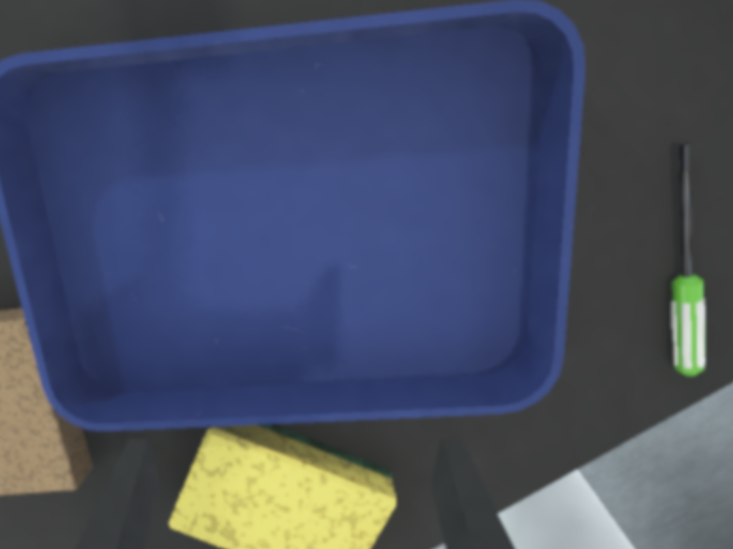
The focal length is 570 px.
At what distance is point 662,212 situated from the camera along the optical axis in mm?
250

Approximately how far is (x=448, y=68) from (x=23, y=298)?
0.19 m

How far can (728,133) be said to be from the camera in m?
0.24

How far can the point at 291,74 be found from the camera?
0.22 metres

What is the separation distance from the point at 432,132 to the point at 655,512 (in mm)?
1013

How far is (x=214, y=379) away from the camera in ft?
0.82

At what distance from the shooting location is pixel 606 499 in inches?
39.30

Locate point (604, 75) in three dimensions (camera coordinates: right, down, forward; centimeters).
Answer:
(8.6, -7.3, 23.5)

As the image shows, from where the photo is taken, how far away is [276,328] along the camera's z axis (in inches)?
9.74

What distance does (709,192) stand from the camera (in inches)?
9.81

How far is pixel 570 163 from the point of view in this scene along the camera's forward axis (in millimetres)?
209

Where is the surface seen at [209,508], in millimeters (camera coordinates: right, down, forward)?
(-72, 107, 243)
